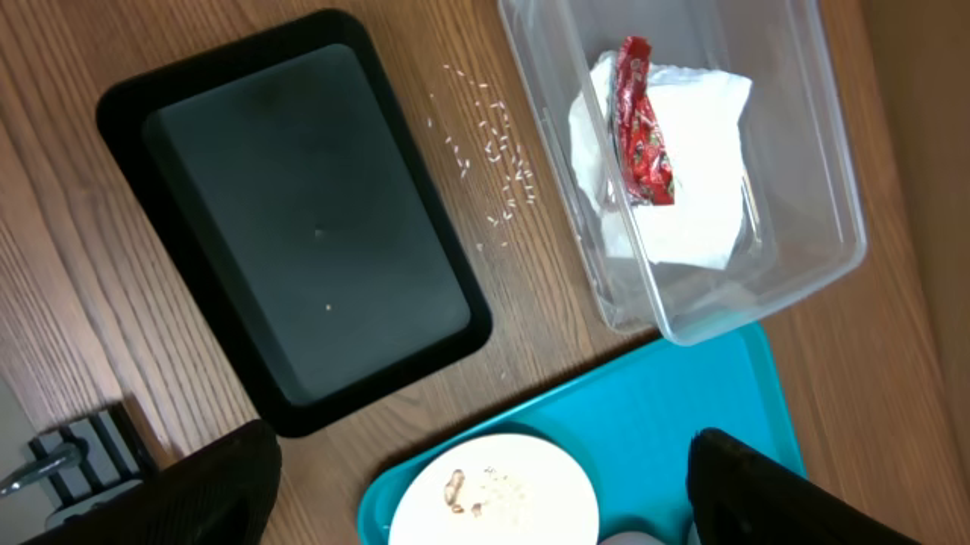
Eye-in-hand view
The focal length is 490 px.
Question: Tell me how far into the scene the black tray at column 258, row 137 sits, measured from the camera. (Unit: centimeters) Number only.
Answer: 36.9

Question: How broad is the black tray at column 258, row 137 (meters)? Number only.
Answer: 0.200

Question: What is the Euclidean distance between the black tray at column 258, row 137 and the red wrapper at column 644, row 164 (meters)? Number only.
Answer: 0.303

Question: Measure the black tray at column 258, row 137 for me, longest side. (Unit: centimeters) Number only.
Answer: 28.9

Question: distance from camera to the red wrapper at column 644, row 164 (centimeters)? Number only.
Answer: 40.1

